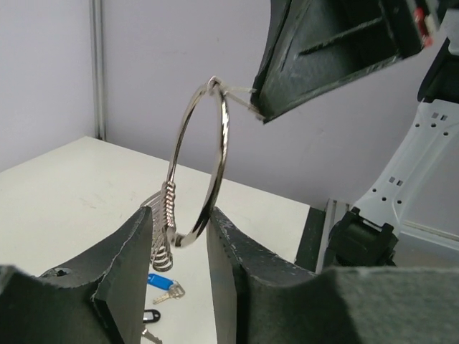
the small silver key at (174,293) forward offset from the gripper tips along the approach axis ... 8.7 centimeters
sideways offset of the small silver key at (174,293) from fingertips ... left: 1.3 centimeters
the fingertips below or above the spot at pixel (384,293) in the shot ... above
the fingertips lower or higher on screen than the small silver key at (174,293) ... higher
